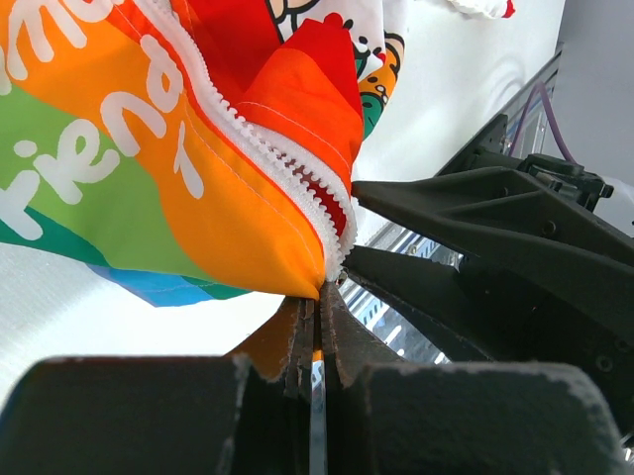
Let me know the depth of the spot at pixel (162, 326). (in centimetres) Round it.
24 centimetres

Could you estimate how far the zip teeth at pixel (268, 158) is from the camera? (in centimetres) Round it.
12 centimetres

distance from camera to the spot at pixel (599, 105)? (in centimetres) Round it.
62 centimetres

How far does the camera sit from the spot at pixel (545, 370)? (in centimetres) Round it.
3 centimetres

